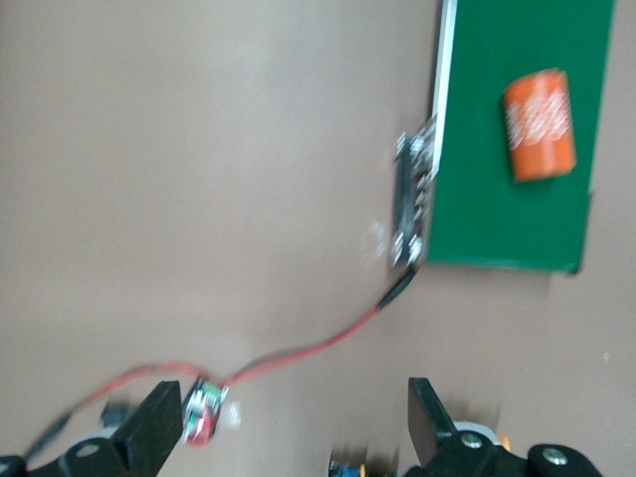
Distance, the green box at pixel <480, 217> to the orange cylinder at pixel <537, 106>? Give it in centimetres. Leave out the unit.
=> 10.3
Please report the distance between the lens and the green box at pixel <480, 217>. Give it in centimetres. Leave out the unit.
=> 35.2
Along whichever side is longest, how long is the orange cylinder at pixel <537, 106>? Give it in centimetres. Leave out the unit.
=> 8.8
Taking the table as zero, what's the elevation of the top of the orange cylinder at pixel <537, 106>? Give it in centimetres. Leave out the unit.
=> 9.5
